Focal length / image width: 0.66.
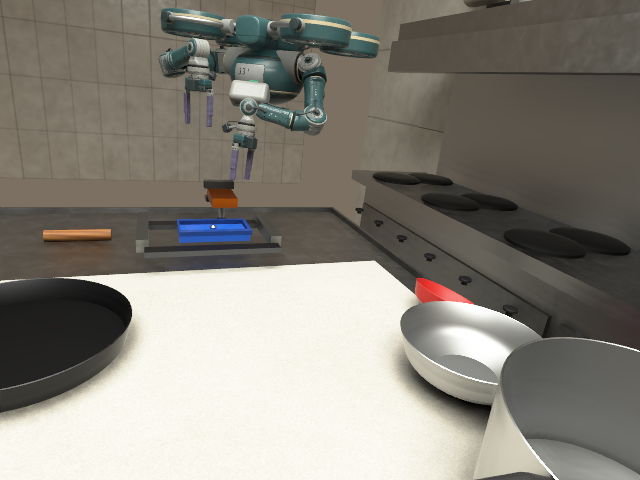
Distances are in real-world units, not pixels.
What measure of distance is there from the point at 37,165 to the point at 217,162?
7.175 ft

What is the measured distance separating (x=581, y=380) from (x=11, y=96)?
6.15m

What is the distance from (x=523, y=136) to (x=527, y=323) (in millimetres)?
1195

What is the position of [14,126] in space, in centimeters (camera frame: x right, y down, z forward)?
(-362.1, -134.5, 505.1)

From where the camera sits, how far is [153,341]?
837 millimetres

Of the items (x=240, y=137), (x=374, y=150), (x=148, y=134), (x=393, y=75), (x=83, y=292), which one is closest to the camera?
(x=83, y=292)

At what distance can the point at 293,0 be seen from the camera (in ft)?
18.52

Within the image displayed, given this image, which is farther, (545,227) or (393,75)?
(393,75)

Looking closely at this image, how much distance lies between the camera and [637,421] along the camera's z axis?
63.1cm

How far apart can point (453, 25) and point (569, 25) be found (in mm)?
728

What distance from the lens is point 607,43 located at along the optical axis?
4.494 feet

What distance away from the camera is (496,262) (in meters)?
1.79

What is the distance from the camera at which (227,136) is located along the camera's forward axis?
595.2 centimetres

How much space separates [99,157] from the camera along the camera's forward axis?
17.985ft

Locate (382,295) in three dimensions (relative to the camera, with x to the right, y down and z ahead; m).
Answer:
(0.166, 0.147, 1.133)

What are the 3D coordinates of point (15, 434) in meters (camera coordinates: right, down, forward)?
(-0.428, 0.273, 0.599)

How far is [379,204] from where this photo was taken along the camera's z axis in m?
2.69

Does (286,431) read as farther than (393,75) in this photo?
No

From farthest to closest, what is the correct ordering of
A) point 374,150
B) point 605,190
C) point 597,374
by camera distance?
point 374,150 → point 605,190 → point 597,374

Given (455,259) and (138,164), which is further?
(138,164)

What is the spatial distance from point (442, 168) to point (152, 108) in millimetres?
4097

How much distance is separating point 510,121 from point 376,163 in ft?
5.62

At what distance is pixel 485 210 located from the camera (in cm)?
213.4
